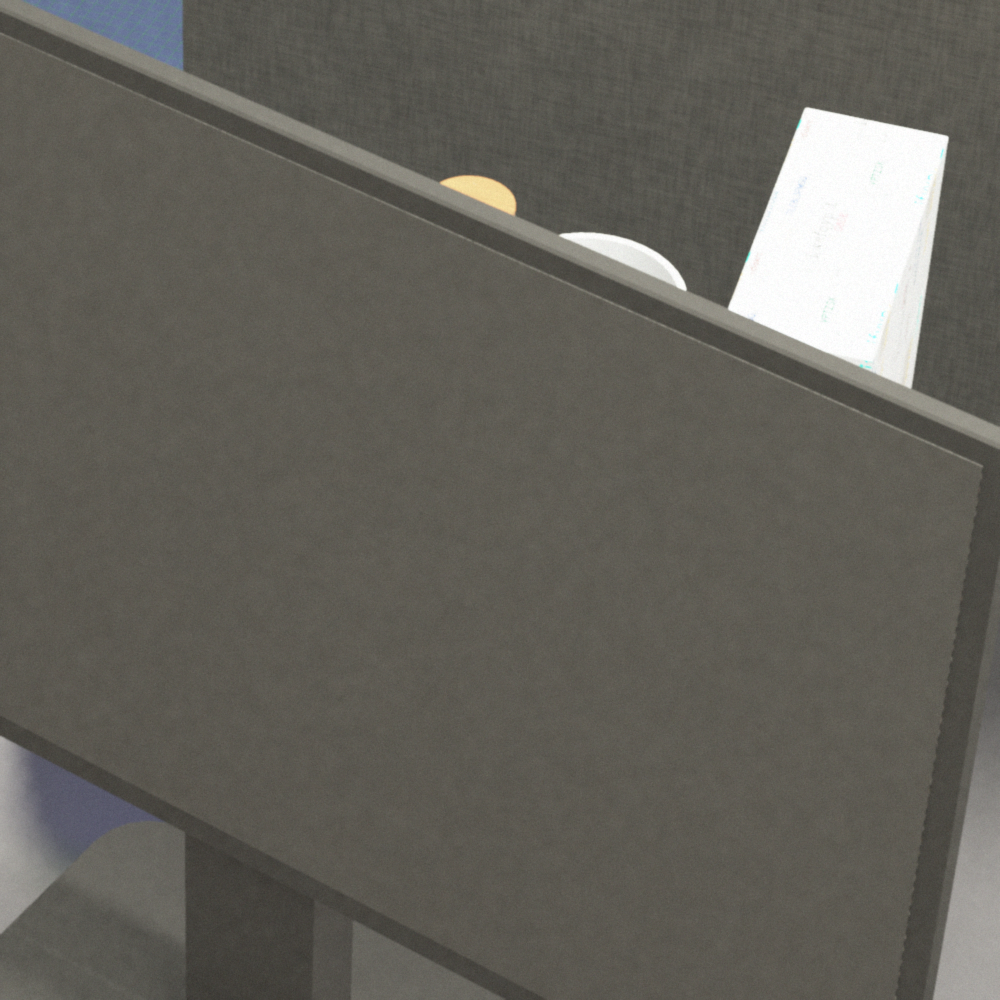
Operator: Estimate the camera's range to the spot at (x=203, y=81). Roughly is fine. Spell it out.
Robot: one hundred twenty-two centimetres
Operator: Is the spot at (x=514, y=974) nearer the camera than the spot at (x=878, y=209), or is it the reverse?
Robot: the spot at (x=514, y=974)
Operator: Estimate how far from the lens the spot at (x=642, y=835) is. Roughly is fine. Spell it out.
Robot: one hundred twenty-nine centimetres
